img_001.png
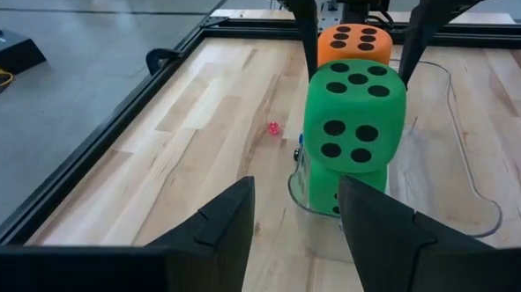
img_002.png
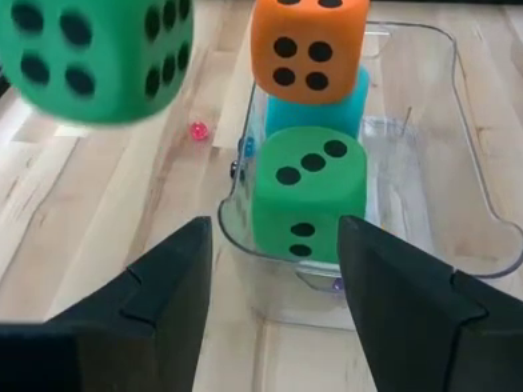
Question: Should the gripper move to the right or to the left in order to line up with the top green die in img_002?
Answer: Left.

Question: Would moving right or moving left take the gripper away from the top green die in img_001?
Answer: Left.

